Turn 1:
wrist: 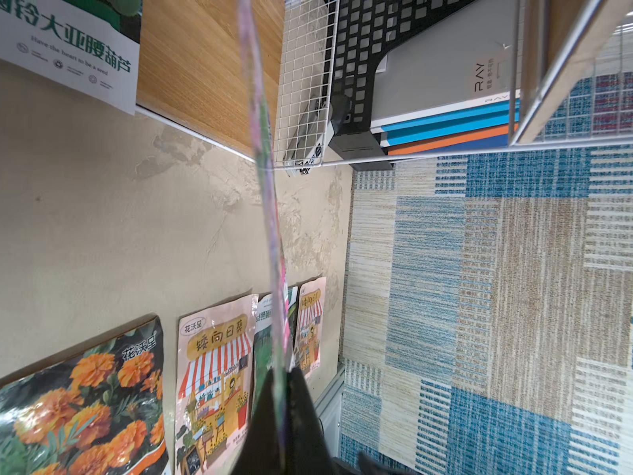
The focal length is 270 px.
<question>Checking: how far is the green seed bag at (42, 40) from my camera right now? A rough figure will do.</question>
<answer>The camera sees the green seed bag at (42, 40) at a depth of 12cm.</answer>
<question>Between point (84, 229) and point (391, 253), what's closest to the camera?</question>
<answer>In this photo, of point (84, 229) and point (391, 253), the one closer to the camera is point (84, 229).</answer>
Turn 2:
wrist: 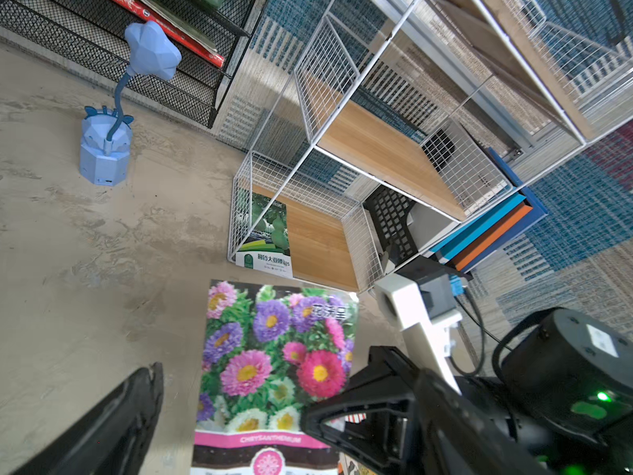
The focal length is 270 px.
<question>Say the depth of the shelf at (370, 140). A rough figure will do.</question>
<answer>The distance from the camera to the shelf at (370, 140) comes out to 38cm.</answer>
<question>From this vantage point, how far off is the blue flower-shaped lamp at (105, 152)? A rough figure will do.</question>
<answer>The blue flower-shaped lamp at (105, 152) is at a depth of 33cm.</answer>
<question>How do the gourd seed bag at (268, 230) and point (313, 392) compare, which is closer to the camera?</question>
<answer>When the gourd seed bag at (268, 230) and point (313, 392) are compared by distance to the camera, the closer is point (313, 392).</answer>
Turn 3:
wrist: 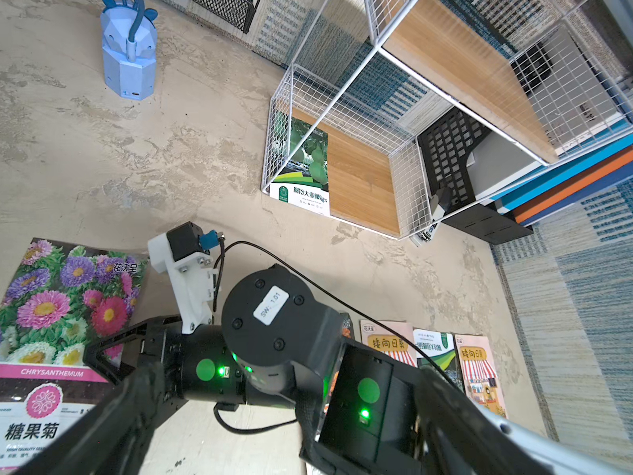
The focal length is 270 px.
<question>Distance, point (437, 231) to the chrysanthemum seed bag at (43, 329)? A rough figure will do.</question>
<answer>The distance separating point (437, 231) and the chrysanthemum seed bag at (43, 329) is roughly 70cm.</answer>
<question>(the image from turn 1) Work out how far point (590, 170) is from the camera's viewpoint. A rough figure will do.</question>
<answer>The camera is separated from point (590, 170) by 55cm.</answer>
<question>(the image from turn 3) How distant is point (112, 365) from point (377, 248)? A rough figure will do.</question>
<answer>The distance of point (377, 248) from point (112, 365) is about 43cm.</answer>
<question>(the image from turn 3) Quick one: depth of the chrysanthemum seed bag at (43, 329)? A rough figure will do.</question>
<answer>The distance between the lens and the chrysanthemum seed bag at (43, 329) is 22cm.</answer>
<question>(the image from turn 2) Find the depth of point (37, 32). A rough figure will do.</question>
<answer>Point (37, 32) has a depth from the camera of 39cm.</answer>
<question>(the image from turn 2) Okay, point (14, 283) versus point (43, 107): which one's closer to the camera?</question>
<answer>Between point (14, 283) and point (43, 107), the lens is nearest to point (14, 283).</answer>
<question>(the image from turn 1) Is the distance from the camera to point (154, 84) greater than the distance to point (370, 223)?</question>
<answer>no</answer>
